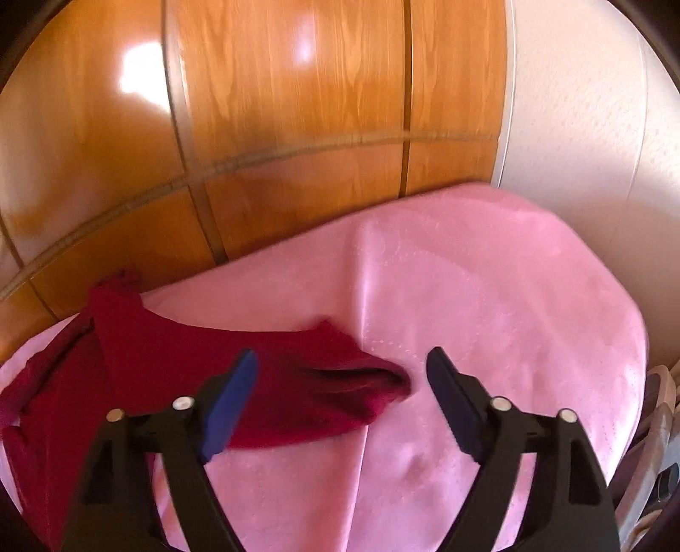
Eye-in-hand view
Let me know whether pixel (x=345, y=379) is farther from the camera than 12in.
no
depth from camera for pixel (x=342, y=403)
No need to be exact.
about 8in
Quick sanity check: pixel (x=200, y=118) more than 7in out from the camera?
yes
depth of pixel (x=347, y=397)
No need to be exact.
about 8in
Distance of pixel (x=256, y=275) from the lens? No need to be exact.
about 13in
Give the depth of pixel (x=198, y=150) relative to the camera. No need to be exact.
about 12in
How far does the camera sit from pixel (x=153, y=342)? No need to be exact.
about 10in
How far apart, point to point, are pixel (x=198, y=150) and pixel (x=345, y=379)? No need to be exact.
about 14in
